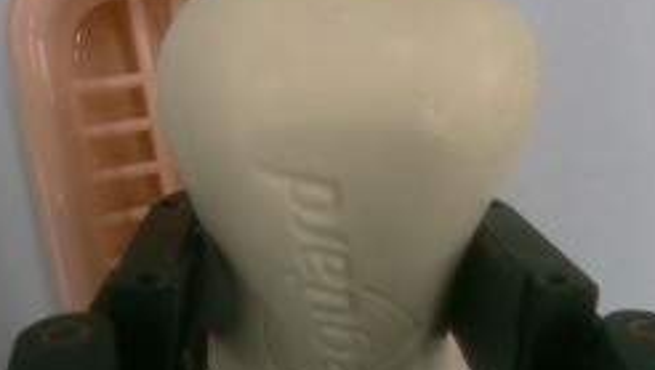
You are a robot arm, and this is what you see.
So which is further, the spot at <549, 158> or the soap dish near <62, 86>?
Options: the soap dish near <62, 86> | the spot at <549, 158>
the spot at <549, 158>
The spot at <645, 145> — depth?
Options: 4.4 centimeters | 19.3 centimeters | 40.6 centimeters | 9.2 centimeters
19.3 centimeters
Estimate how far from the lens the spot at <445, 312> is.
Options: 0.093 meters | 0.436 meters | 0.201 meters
0.093 meters
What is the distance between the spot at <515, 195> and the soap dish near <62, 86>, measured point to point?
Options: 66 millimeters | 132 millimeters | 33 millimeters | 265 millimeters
132 millimeters
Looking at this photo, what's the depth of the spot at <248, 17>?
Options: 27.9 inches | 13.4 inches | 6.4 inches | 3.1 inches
3.1 inches
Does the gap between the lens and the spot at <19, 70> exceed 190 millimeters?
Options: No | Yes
No
